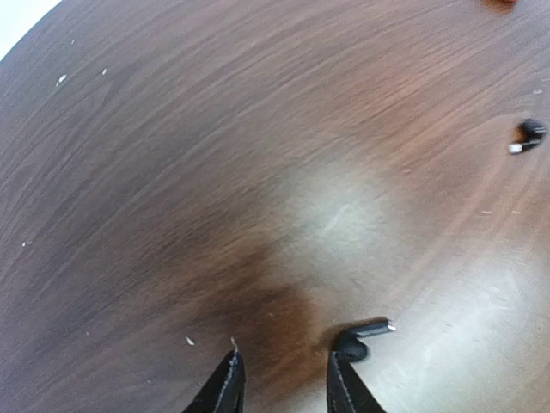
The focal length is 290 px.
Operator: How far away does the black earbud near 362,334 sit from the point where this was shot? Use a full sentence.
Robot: The z-distance from the camera to the black earbud near 362,334 is 5.0 in.
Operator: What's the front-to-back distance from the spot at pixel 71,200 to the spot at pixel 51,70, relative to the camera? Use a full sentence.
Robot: Along the optical axis, the spot at pixel 51,70 lies beyond the spot at pixel 71,200 by 1.2 in.
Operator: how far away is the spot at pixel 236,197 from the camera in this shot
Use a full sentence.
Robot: Relative to the camera, the spot at pixel 236,197 sits at a depth of 5.7 in.
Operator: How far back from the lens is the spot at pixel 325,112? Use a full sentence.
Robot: The spot at pixel 325,112 sits 5.9 in from the camera.
